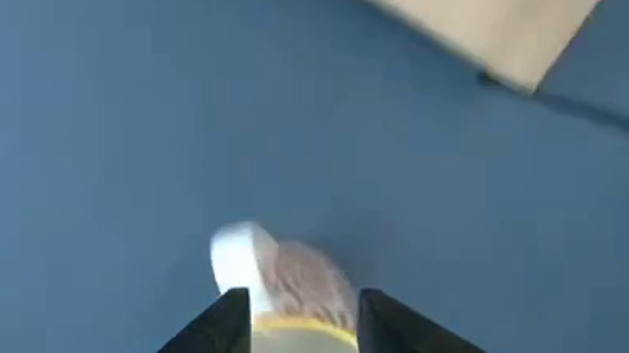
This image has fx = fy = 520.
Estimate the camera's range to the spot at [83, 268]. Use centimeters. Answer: Approximately 28.9 cm.
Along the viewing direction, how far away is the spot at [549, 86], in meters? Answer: Approximately 0.277 m.
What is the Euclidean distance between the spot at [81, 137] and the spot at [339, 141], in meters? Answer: Approximately 0.136 m.
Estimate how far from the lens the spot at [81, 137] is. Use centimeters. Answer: Approximately 26.8 cm.
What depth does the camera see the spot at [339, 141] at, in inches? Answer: Approximately 10.9 in.
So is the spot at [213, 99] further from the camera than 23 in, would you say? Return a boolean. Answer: False
